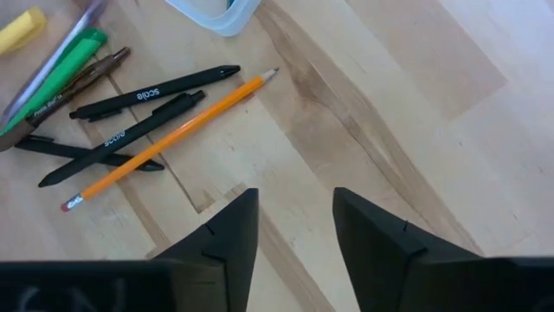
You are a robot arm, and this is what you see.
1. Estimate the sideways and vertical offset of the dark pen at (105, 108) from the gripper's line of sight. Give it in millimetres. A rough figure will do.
Move 145 millimetres to the left and 13 millimetres up to align with the dark pen at (105, 108).
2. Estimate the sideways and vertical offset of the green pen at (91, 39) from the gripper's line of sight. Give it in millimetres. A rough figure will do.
Move 157 millimetres to the left and 64 millimetres up to align with the green pen at (91, 39).
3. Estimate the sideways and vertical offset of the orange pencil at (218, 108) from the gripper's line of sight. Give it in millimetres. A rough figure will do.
Move 52 millimetres to the left and 16 millimetres up to align with the orange pencil.
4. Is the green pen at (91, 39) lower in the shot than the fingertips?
No.
